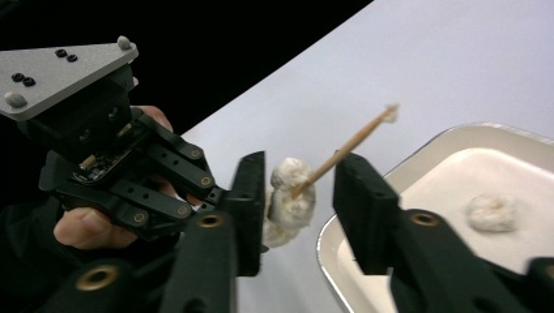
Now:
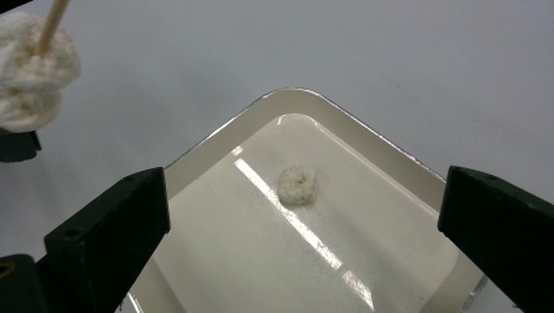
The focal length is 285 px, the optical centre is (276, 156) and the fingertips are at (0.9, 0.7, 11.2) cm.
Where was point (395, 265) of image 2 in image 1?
out of view
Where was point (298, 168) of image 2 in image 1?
[491, 195]
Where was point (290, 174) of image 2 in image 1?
[483, 200]
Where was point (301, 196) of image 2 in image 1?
[499, 221]
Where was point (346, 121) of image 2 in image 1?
[542, 147]
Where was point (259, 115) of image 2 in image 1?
[438, 151]
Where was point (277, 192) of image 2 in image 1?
[468, 219]
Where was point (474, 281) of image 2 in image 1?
out of view
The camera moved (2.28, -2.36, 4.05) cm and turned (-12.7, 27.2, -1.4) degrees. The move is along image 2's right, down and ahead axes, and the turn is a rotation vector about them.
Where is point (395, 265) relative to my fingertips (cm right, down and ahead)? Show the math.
Match in image 1: out of view, so can't triangulate
Depth by eye ≈ 13.9 cm
Right of the camera = (x - centre x) × depth / focal length = (395 - 276) × 13.9 / 285 = 5.8 cm
Down from the camera = (y - centre y) × depth / focal length = (265 - 156) × 13.9 / 285 = 5.3 cm
Offset = (right, down, depth) - fingertips = (5.8, 5.3, 13.9) - (0.9, 0.7, 11.2) = (4.9, 4.6, 2.7) cm
Is that point where the fingertips would close? no
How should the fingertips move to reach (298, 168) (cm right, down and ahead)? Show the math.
Match in image 1: (491, 195)
Lens distortion: small
Corrected for the turn = (491, 195) rotated by (12.7, -27.2, 1.4) degrees = (324, 132)
Disparity in y = 132 - 168 = -36 px
Pixels from centre = 132 - 156 = -24 px
Depth = (focal length × move down - pixels from centre × move ahead) / disparity = (285 × (-2.36) - (-24) × 4.05) / (-36) = (-672.6 - (-97.2)) / (-36) = -575.4 / (-36) = 16.0 cm
Right of the camera = (x - centre x) × depth / focal length = (298 - 276) × 16.0 / 285 = 1.2 cm
Down from the camera = (y - centre y) × depth / focal length = (168 - 156) × 16.0 / 285 = 0.7 cm
Offset = (right, down, depth) - fingertips = (1.2, 0.7, 16.0) - (0.9, 0.7, 11.2) = (0.3, 0.0, 4.8) cm
Is that point where the fingertips would close? no
